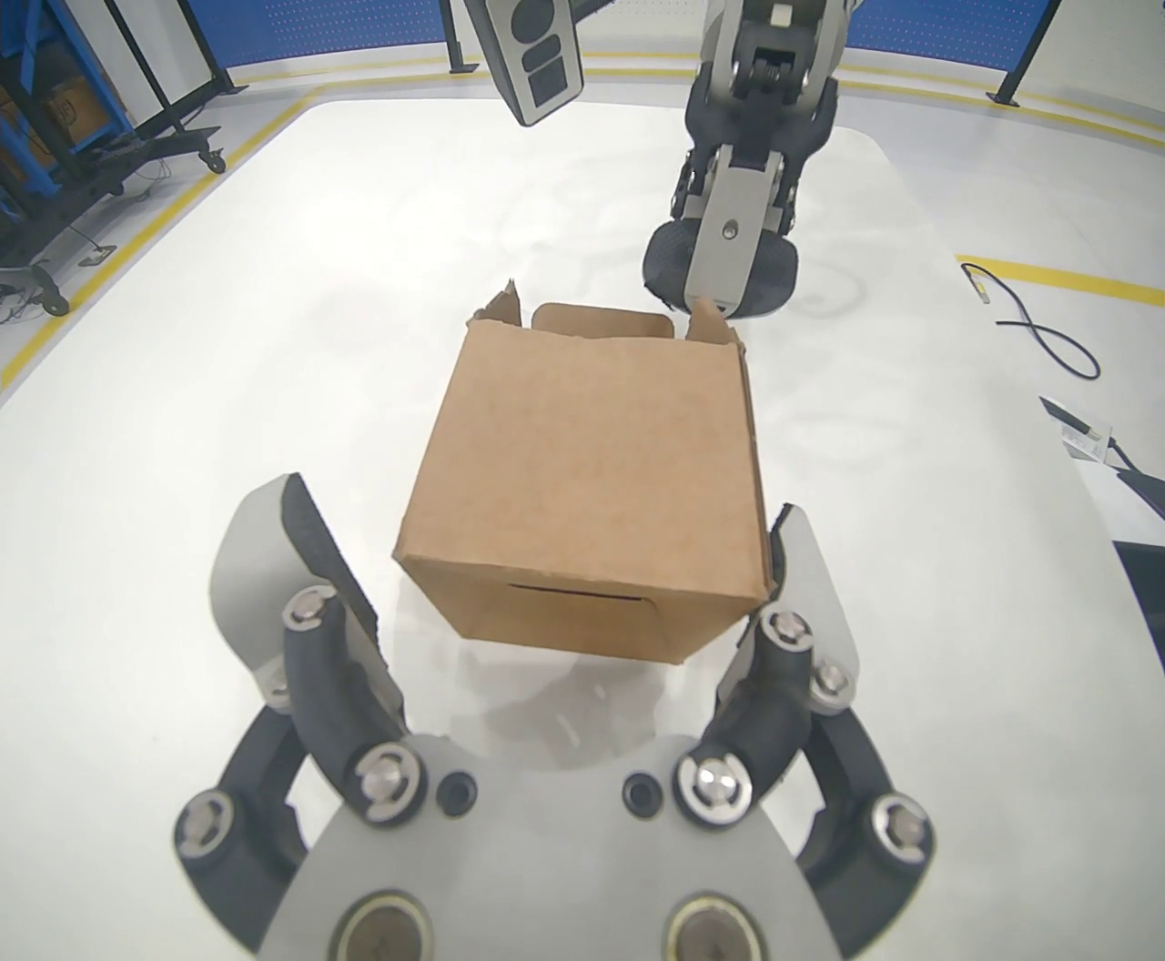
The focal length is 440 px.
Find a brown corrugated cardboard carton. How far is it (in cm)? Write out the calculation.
Pixel: (588, 505)
Endpoints: (425, 453), (760, 490)
Size in pixels = √((760 − 425)² + (490 − 453)²) = 337 px
Real size ≈ 8.0 cm
Depth = focal length × real size / size in pixels = 440 × 8.0 / 337 = 10.4 cm
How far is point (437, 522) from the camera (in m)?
0.10
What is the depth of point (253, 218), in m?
0.32
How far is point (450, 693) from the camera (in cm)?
15.1
